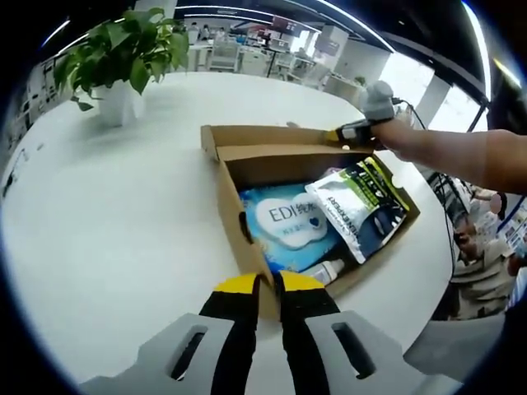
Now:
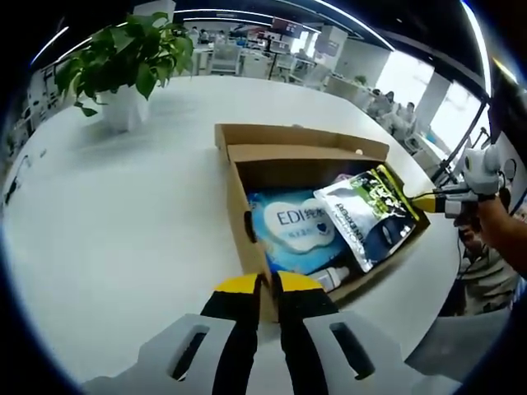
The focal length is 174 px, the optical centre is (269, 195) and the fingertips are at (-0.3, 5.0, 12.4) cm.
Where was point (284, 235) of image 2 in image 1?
[278, 232]
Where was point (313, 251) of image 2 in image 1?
[307, 246]
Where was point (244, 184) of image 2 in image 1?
[236, 183]
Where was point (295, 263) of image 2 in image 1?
[291, 260]
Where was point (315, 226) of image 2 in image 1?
[308, 221]
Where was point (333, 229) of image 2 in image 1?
[326, 222]
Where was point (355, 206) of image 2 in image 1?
[346, 198]
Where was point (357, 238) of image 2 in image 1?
[350, 231]
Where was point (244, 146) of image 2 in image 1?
[233, 146]
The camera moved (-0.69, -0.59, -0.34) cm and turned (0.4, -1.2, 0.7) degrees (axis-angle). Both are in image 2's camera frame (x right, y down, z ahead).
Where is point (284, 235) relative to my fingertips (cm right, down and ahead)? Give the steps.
Match in image 1: (278, 232)
Lens distortion: small
Without the rotation = (278, 232) rotated by (-0.4, 1.2, -0.7) degrees = (282, 233)
Shift in x = 282 - 284 = -2 px, too small to triangulate
Estimated depth ≈ 19.7 cm
Right of the camera = (x - centre x) * depth / focal length = (284 - 269) * 19.7 / 174 = 1.7 cm
Down from the camera = (y - centre y) * depth / focal length = (235 - 195) * 19.7 / 174 = 4.5 cm
Offset = (right, down, depth) - fingertips = (1.7, 4.5, 19.7) - (-0.3, 5.0, 12.4) = (2.0, -0.5, 7.3) cm
If I closed now, would that point be between the fingertips? no
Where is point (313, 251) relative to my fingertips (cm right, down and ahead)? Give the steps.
Match in image 1: (307, 246)
Lens distortion: small
Without the rotation = (307, 246) rotated by (-0.4, 1.2, -0.7) degrees = (312, 247)
Shift in y = 247 - 251 = -4 px, too small to triangulate
Estimated depth ≈ 19.7 cm
Right of the camera ≈ 5.2 cm
Down from the camera ≈ 6.7 cm
Offset = (right, down, depth) - fingertips = (5.2, 6.7, 19.7) - (-0.3, 5.0, 12.4) = (5.5, 1.7, 7.3) cm
If I closed now, would that point be between the fingertips? no
